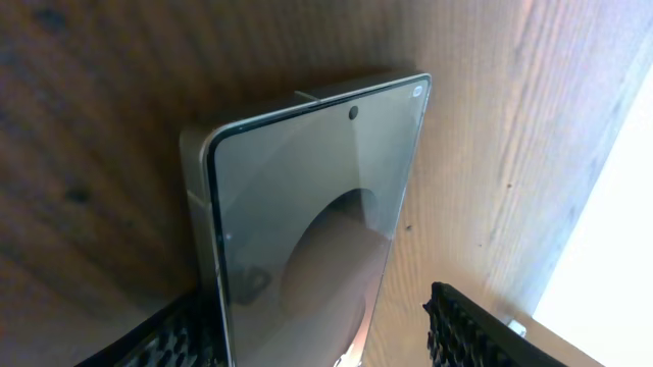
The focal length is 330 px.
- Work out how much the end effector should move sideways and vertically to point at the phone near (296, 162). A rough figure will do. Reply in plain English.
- Needs 0.01 m left and 0.04 m up to point at the phone near (296, 162).
